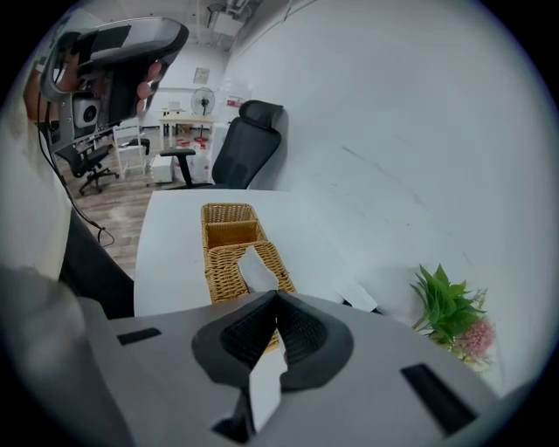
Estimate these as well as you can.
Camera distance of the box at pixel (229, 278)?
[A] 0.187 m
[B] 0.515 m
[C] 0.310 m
[A]
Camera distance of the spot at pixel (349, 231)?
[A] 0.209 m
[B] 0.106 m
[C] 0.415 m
[C]
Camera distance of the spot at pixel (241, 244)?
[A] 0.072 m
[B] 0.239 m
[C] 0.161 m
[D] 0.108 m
[B]
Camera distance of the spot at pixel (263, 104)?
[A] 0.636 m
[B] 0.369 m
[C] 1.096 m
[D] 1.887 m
[A]
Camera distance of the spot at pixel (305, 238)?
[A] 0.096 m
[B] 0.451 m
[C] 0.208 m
[B]
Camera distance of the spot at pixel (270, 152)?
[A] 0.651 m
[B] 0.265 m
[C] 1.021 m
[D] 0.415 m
[A]
